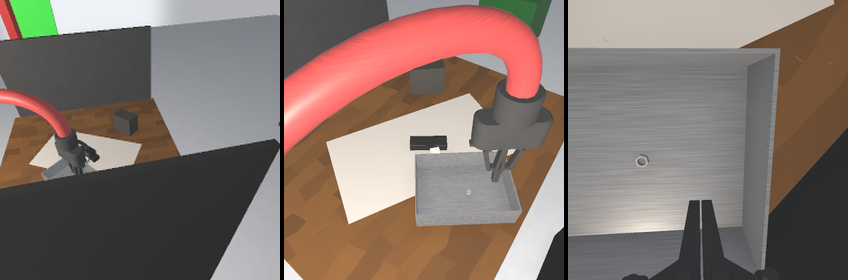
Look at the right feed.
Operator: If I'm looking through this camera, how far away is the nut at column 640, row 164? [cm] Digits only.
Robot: 16.8
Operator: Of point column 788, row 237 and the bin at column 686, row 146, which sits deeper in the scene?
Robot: point column 788, row 237
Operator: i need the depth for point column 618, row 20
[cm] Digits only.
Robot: 14.7
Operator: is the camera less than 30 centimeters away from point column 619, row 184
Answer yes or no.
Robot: yes
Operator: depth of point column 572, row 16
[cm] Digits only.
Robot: 14.4
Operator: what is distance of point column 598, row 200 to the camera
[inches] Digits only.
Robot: 7.0
